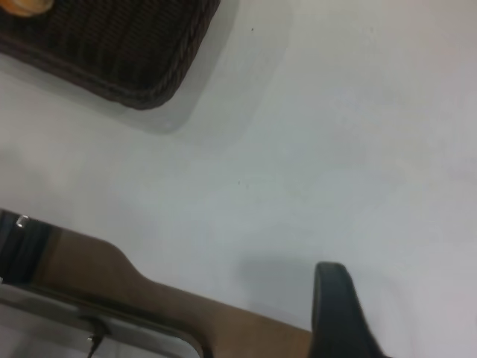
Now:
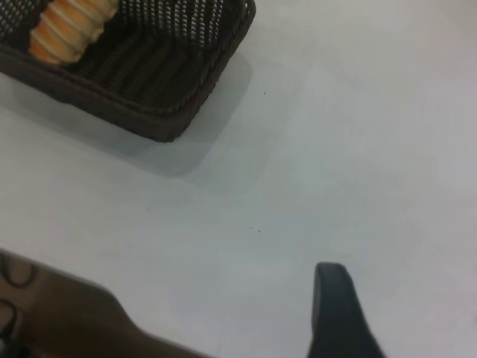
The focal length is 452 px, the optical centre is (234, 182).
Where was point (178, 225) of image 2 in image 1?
[173, 184]
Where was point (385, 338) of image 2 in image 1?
[357, 278]
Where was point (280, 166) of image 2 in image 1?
[268, 117]
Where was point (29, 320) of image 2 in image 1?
hidden
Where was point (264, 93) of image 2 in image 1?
[252, 30]
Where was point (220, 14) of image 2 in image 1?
out of view
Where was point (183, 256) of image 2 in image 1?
[180, 213]
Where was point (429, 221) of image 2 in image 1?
[409, 167]
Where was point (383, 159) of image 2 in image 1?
[371, 103]
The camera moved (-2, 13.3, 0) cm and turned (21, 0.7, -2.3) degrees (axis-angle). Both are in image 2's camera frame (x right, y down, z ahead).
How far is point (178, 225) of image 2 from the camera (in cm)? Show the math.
Match in image 1: (173, 184)
Lens distortion: small
Corrected for the turn = (173, 184) rotated by (-21, -0.7, 2.3) degrees = (159, 355)
Disparity in y = 355 - 225 = 130 px
Pixels from centre = 355 - 182 = 173 px
Depth = (focal length * move down - pixels from centre * move ahead) / disparity = (452 * 13.3 - 173 * 0) / 130 = (6011.6 - 0) / 130 = 6011.6 / 130 = 46.2 cm
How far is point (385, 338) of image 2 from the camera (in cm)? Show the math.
Match in image 1: (357, 278)
Lens distortion: small
Corrected for the turn = (357, 278) rotated by (-21, -0.7, 2.3) degrees = (363, 481)
Disparity in y = 481 - 338 = 143 px
Pixels from centre = 481 - 182 = 299 px
Depth = (focal length * move down - pixels from centre * move ahead) / disparity = (452 * 13.3 - 299 * 0) / 143 = (6011.6 - 0) / 143 = 6011.6 / 143 = 42.0 cm
